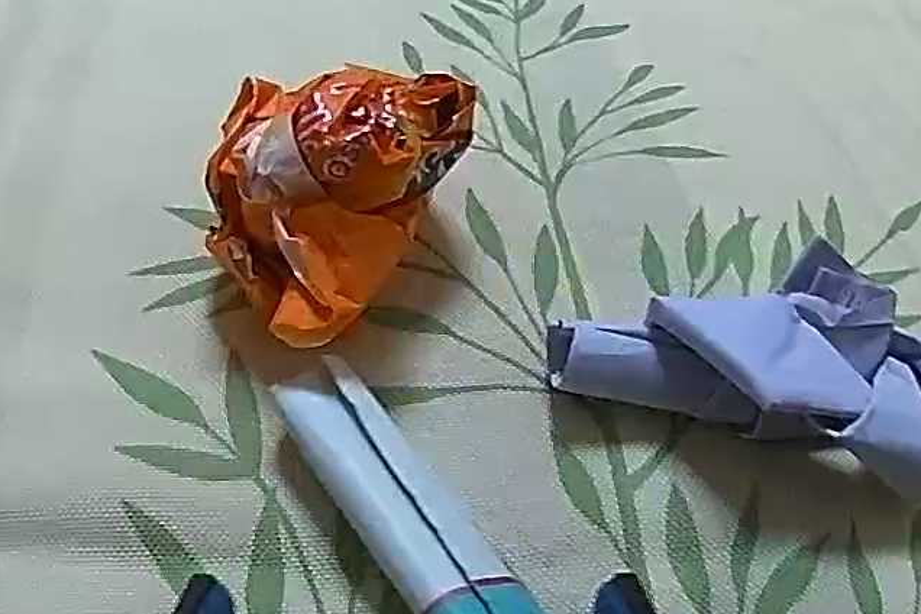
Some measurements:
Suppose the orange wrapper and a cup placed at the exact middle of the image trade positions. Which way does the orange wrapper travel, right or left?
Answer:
right
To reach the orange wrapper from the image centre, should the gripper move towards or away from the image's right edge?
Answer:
away from
